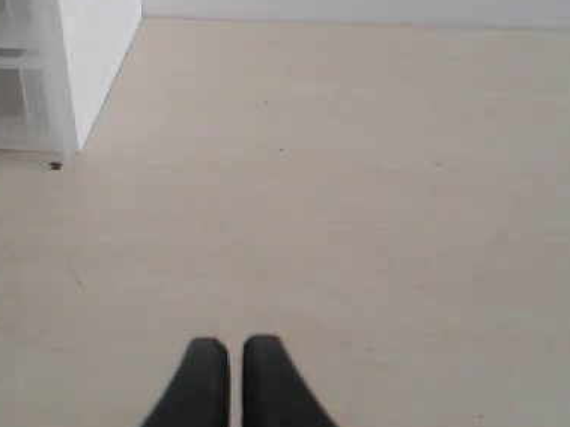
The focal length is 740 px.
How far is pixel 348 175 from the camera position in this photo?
0.473 m

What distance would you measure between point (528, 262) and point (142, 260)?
0.687 feet

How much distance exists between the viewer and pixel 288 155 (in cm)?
48.9

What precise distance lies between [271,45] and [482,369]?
361 mm

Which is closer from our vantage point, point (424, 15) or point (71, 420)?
point (71, 420)

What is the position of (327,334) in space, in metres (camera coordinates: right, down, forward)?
(0.020, 0.059, 0.363)

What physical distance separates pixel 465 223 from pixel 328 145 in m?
0.111

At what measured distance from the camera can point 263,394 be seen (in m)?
0.096

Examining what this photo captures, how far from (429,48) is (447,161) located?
17.4 centimetres

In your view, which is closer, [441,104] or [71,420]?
[71,420]

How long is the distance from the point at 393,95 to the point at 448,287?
0.211 m

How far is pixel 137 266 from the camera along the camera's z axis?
39.5 cm

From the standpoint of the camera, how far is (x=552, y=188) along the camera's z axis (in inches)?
18.51

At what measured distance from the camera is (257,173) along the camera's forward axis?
0.471m

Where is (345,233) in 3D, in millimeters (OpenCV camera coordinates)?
(34, 12, 426)

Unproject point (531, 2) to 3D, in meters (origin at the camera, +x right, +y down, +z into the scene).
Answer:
(0.210, -0.181, 0.646)

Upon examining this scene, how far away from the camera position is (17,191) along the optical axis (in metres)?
0.445

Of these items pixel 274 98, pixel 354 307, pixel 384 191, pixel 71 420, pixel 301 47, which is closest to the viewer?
pixel 71 420

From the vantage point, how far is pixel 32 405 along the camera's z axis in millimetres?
321

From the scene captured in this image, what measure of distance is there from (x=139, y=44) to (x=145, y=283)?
0.298 m

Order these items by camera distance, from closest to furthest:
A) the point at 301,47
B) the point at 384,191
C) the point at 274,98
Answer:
the point at 384,191, the point at 274,98, the point at 301,47

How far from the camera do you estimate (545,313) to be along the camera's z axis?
0.383 meters

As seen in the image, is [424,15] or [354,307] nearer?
[354,307]
